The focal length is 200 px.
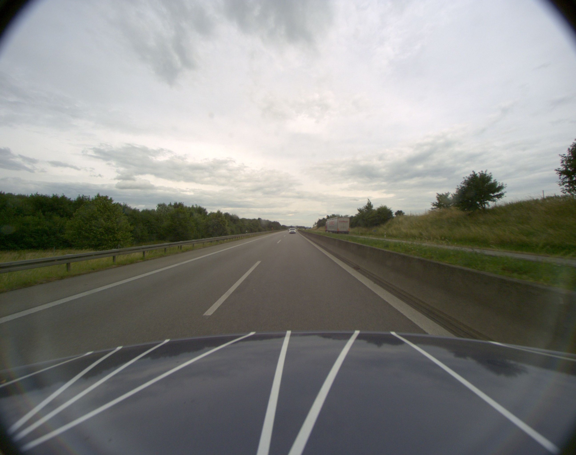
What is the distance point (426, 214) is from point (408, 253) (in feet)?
123

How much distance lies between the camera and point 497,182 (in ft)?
78.1

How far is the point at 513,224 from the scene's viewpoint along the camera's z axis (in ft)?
65.3

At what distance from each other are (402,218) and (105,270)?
4840 cm

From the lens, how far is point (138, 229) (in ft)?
140

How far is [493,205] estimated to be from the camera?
26113 mm

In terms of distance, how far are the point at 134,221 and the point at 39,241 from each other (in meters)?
13.3

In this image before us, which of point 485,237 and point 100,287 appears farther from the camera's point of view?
point 485,237

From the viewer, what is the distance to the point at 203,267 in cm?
899

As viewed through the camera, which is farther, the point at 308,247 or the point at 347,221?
the point at 347,221

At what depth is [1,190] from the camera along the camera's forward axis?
37.4 meters

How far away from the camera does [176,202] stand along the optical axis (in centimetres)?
7021

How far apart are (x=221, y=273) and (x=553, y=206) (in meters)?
30.0

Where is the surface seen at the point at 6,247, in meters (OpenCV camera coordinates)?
(-41.94, 2.62, 29.99)

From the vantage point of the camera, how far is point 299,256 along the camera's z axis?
11.7 m

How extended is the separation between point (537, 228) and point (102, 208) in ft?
134

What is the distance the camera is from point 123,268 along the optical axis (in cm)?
947

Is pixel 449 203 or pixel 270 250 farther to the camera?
pixel 449 203

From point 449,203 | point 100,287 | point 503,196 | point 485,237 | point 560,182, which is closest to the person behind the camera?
point 100,287

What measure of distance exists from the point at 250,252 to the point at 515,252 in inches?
738

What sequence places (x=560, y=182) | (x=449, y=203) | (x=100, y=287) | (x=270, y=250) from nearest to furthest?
(x=100, y=287) → (x=270, y=250) → (x=560, y=182) → (x=449, y=203)

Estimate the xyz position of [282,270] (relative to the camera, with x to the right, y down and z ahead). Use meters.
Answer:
(-0.25, 1.61, 7.91)

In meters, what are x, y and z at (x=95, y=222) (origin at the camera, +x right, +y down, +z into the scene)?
(-19.06, -0.74, 19.96)
